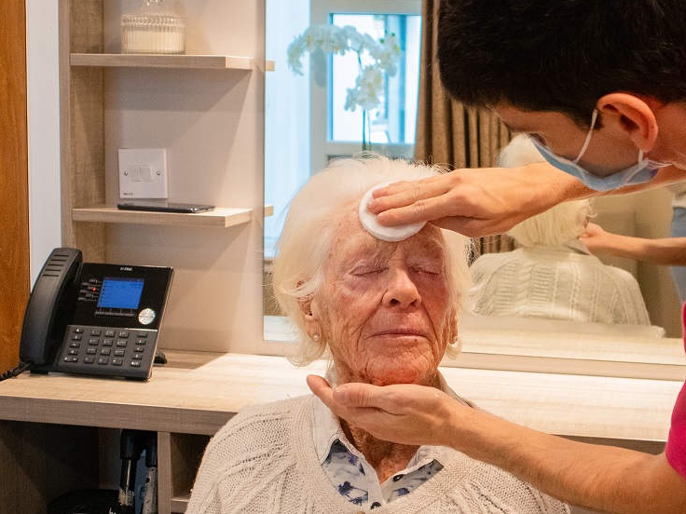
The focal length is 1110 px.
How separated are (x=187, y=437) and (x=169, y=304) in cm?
58

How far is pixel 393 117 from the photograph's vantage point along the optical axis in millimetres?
2641

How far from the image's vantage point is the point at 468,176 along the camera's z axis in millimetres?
1594

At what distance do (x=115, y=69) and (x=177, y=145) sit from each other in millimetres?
250

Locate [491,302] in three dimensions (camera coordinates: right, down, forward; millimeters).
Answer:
(353, 108, 2615)

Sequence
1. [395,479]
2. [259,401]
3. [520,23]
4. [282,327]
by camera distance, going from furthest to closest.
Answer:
[282,327], [259,401], [395,479], [520,23]

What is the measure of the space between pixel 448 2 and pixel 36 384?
1.77m

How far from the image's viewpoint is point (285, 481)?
1691mm

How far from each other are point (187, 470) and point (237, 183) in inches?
29.9

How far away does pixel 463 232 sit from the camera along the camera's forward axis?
1.63 m

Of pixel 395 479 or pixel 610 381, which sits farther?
pixel 610 381

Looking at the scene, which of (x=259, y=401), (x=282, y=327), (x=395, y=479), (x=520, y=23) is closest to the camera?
(x=520, y=23)

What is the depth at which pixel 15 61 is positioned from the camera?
9.19 ft

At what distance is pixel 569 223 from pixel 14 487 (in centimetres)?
138

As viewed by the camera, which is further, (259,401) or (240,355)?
(240,355)

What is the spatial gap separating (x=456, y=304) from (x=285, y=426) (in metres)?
0.33

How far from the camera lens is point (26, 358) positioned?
2.61 m

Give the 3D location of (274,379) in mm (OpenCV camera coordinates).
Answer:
(-155, 282, 2588)

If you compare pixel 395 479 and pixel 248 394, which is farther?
pixel 248 394

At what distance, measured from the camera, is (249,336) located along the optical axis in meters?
2.88

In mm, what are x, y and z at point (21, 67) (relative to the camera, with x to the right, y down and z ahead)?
(-778, -464, 2811)

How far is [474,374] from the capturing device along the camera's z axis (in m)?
2.61

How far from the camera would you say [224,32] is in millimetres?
2786
